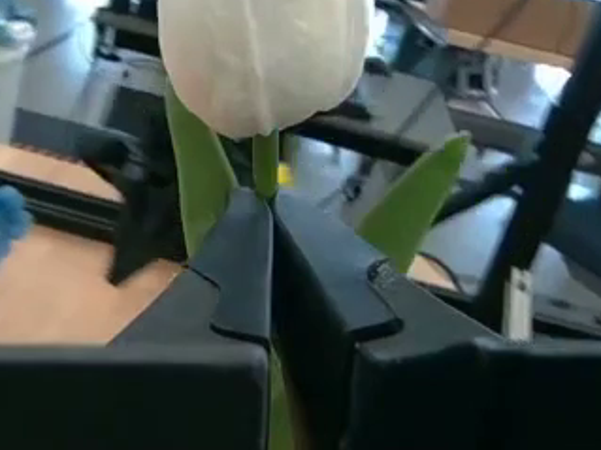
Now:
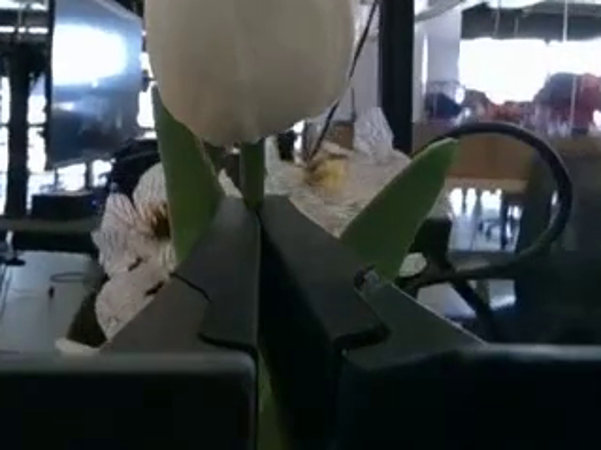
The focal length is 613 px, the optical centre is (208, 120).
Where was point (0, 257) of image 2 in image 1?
[98, 49]
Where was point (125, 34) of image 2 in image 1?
out of view
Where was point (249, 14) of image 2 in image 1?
moved
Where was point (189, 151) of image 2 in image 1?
moved
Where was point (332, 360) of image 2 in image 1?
on the gripper
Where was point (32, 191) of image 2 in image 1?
out of view
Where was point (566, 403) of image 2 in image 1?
on the gripper
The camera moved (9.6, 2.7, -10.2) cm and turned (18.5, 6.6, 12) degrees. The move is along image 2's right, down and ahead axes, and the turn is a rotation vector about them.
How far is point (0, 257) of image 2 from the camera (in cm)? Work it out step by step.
In image 1: (98, 49)
Lens distortion: small
With the camera's turn undone = (98, 49) rotated by (-18.5, -6.6, -12) degrees = (28, 283)
Disparity in x = 28 − 0 = 28 px
Pixels from centre = 28 − 208 = -180 px
Depth = (focal length × move right − pixels from centre × move ahead) / disparity = (613 × 9.6 − (-180) × (-10.2)) / 28 = (5884.8 − 1836) / 28 = 4048.8 / 28 = 144.6 cm
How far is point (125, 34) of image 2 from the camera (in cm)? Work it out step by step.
In image 1: out of view, so can't triangulate
Depth by eye ≈ 168.7 cm
